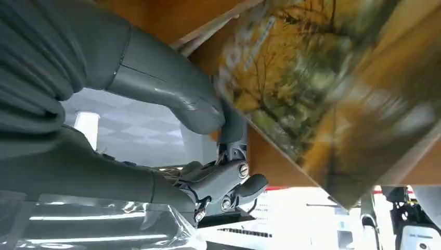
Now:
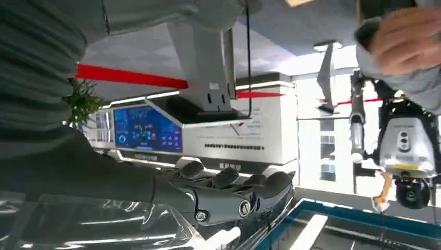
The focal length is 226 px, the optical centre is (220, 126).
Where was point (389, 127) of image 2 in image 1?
[405, 236]
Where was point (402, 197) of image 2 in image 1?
out of view
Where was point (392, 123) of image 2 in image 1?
[407, 231]
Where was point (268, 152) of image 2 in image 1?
[276, 241]
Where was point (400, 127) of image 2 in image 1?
[417, 237]
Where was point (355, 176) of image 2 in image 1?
out of view
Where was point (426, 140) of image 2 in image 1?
out of view
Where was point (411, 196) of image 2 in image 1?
out of view
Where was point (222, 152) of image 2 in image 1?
[226, 237]
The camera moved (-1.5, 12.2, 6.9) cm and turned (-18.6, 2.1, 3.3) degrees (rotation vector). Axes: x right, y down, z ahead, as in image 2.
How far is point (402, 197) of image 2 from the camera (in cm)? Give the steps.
In image 1: out of view, so can't triangulate
Depth by eye ≈ 157.3 cm
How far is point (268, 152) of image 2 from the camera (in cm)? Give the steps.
In image 1: (276, 241)
Lens distortion: small
With the camera's turn undone = (276, 241) rotated by (18.6, -2.1, -3.3) degrees = (266, 156)
Parallax in y = 156 - 152 = 4 px, too small to triangulate
Depth by eye ≈ 534.3 cm
